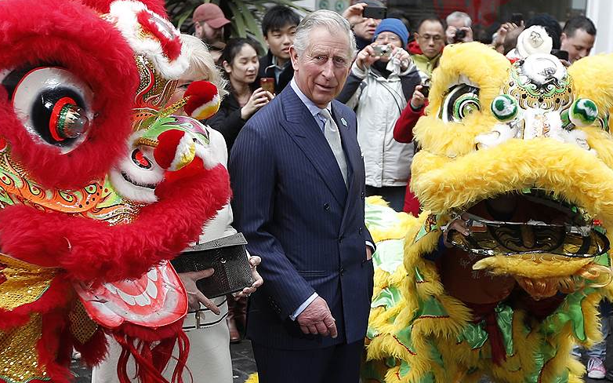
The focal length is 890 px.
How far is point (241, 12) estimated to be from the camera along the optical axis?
8.08 m

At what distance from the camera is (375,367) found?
424cm

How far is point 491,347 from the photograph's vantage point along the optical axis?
3.66 m

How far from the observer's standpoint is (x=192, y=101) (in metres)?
2.41

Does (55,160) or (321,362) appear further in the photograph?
(321,362)

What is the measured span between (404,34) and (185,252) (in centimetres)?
386

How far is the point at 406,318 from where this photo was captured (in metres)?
3.80

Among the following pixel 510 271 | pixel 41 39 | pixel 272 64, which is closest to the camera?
pixel 41 39

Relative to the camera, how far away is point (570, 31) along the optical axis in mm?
6922

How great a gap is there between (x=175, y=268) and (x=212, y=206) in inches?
18.6

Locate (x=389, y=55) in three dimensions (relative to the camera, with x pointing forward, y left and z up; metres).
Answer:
(5.70, -0.54, 0.87)

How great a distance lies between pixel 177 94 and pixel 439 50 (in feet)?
14.4

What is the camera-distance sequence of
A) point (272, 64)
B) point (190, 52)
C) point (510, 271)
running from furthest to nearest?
point (272, 64)
point (510, 271)
point (190, 52)

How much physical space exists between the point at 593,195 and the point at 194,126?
1.44m

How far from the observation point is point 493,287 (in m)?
3.48

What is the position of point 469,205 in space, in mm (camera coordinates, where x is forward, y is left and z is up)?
(3225, -594, -50)

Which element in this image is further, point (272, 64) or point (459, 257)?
point (272, 64)

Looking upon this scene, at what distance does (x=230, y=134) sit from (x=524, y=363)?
2.21 m

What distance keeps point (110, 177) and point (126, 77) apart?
25cm

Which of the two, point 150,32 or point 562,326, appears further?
point 562,326

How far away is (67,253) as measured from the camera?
1.94 m

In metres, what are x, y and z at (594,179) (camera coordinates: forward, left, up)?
(2.99, -0.97, 0.04)

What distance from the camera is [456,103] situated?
3389 mm
